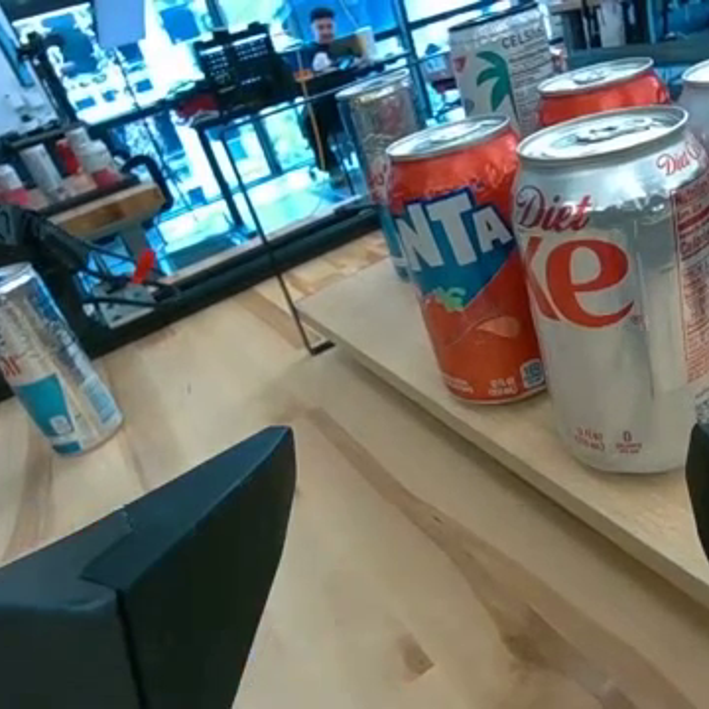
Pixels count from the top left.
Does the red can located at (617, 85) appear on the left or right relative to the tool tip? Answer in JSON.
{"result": "right"}
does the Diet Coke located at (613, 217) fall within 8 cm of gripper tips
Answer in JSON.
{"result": false}
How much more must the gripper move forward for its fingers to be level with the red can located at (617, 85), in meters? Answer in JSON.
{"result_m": 0.196}
